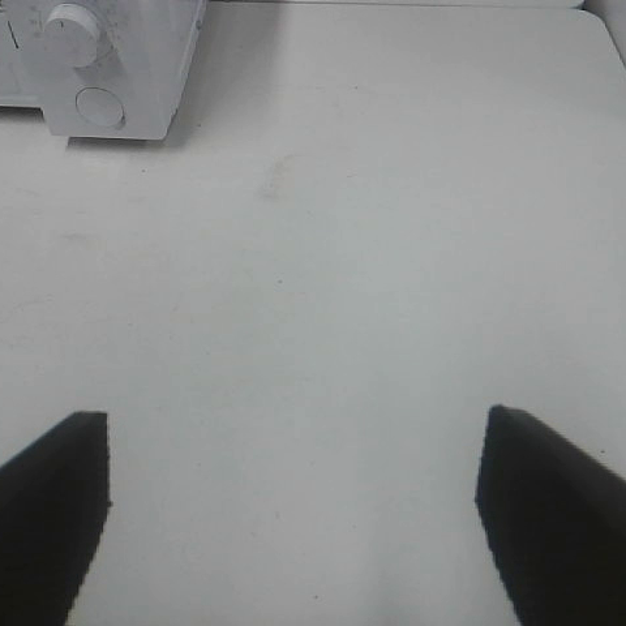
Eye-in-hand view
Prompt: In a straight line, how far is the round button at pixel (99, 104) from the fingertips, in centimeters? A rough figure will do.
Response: 43 centimeters.

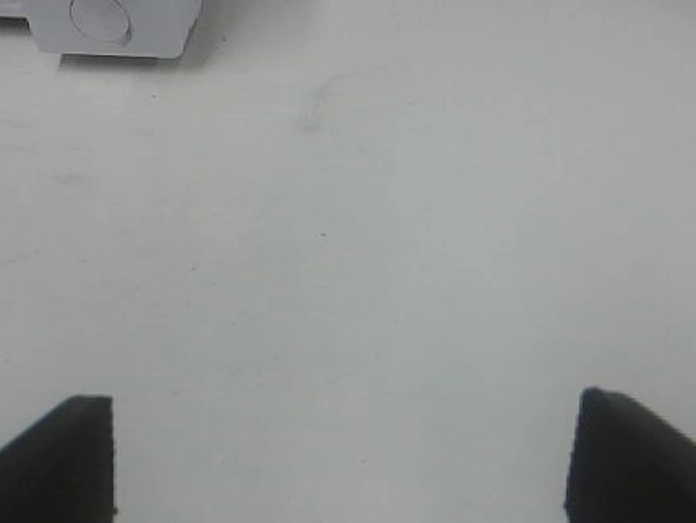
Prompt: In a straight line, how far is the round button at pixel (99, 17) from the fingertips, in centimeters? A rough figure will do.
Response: 43 centimeters.

